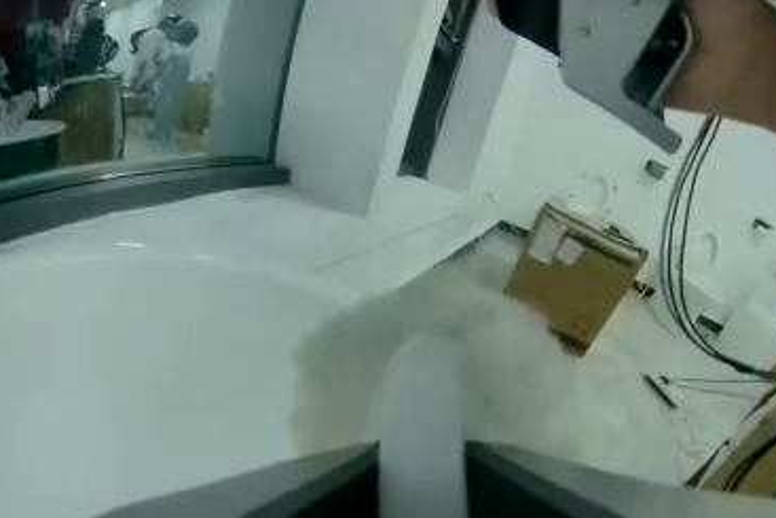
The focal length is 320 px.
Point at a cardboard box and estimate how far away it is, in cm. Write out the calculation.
Location: (574, 275)
Opposite edges: (520, 254), (619, 303)
Apparent size = √((619 - 520)² + (303 - 254)²) = 110 px
Actual size ≈ 47.9 cm
Depth = focal length · actual size / apparent size = 320 · 47.9 / 110 = 139.3 cm
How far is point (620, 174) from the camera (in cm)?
230.8
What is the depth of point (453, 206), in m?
1.252
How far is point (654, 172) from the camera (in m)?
2.198
